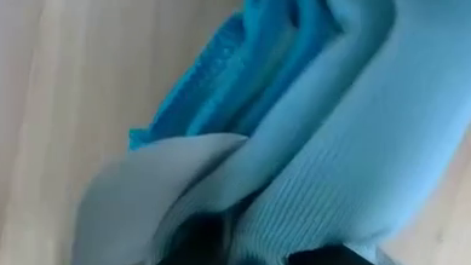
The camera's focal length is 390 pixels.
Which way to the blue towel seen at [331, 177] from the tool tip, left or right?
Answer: Right.
